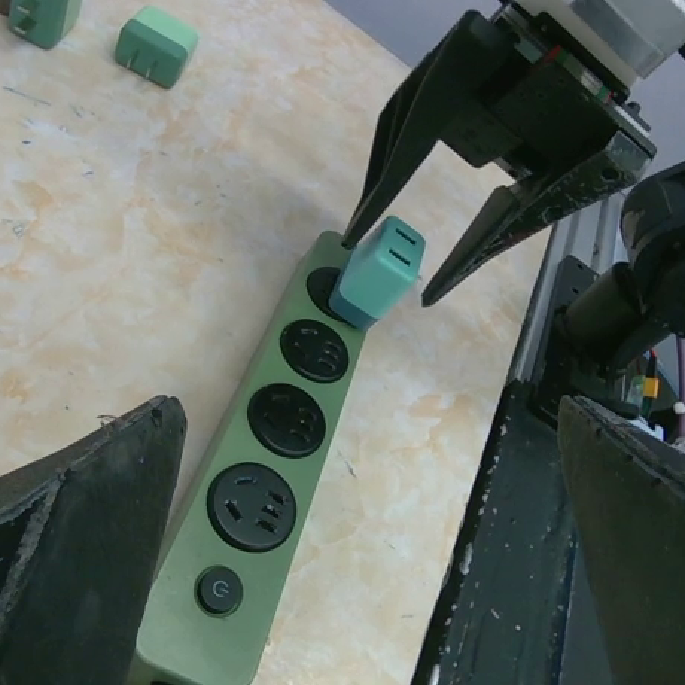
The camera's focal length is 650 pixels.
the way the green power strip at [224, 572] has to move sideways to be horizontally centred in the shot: right.
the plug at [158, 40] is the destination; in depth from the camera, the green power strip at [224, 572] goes farther
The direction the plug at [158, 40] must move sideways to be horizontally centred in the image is right.
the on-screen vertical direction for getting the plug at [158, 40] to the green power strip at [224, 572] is down
